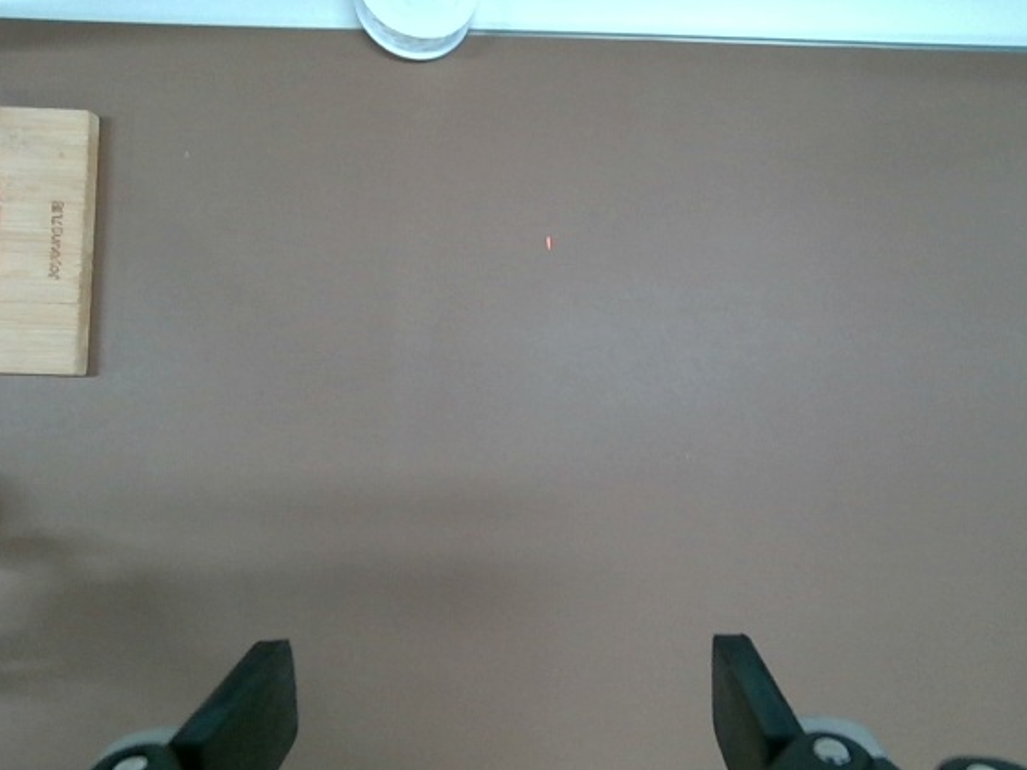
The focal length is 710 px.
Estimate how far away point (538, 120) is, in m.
0.646
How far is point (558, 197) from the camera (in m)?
0.645
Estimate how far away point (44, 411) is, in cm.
63.7
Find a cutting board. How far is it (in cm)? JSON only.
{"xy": [26, 158], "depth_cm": 62.3}
